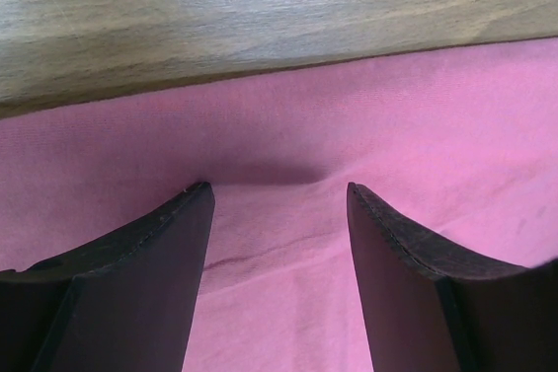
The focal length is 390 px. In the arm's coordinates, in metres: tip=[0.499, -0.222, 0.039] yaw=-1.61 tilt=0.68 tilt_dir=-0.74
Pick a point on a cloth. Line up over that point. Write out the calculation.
Cloth: at (481, 141)
Going straight down, the gripper lands at: (263, 174)
Gap right in the image ≈ 0.132 m
Gap up in the image ≈ -0.009 m (as if seen from straight overhead; perspective puts the point's pixel above the landing spot)
Image right, in the arm's axes = (cos(yaw), sin(yaw)) = (cos(-1.61), sin(-1.61)) = (-0.039, -0.999)
Image up, in the arm's axes = (-sin(yaw), cos(yaw)) = (0.999, -0.039)
Move = gap right * image right + gap up * image up = 0.132 * (-0.039, -0.999) + (-0.009) * (0.999, -0.039) = (-0.014, -0.132) m
New position = tip + move = (0.499, -0.222) + (-0.014, -0.132) = (0.485, -0.354) m
Distance to move = sqrt((-0.014)^2 + (-0.132)^2) = 0.133 m
Already lined up (within 0.02 m)? 0.133 >= 0.02, so no
